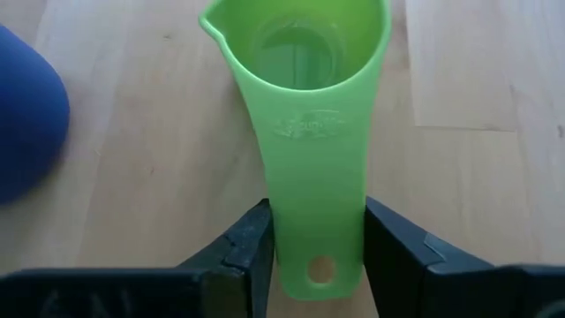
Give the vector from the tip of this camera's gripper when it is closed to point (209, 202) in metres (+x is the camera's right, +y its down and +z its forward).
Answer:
(-0.042, -0.001, 0.011)

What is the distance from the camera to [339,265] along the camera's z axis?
9.7cm

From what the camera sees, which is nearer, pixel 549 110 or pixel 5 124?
pixel 5 124

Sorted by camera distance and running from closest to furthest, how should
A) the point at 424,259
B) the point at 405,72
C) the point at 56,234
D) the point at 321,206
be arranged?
the point at 424,259
the point at 321,206
the point at 56,234
the point at 405,72

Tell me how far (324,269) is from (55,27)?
172 mm

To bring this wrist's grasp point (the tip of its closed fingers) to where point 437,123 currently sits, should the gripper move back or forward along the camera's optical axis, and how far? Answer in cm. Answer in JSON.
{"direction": "forward", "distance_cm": 2.1}

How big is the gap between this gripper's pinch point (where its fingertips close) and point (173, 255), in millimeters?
59

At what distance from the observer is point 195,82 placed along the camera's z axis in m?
0.135

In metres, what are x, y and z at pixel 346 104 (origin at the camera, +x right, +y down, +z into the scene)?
(0.021, -0.018, 0.095)

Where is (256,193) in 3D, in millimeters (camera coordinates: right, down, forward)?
(-12, 14, 122)

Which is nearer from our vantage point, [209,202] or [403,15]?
[209,202]

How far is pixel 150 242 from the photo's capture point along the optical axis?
116 mm

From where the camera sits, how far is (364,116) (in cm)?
9.6

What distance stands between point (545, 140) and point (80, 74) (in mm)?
218

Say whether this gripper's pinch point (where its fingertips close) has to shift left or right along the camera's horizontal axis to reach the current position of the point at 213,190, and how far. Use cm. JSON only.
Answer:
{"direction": "left", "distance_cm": 4.1}

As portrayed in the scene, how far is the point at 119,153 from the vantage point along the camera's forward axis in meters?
0.126

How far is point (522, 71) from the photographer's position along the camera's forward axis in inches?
5.40

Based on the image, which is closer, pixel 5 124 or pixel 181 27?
pixel 5 124

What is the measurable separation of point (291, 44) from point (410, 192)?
0.083m

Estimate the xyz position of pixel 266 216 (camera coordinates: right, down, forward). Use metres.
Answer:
(-0.005, 0.017, 0.087)

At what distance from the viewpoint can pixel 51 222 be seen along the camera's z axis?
0.118 metres

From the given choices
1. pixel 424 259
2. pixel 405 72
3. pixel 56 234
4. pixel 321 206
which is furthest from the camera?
pixel 405 72

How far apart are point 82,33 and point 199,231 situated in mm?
117

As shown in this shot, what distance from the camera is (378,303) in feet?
0.265

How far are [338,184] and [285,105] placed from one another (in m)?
0.031

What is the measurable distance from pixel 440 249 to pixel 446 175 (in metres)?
0.069

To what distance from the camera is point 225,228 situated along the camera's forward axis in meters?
0.118
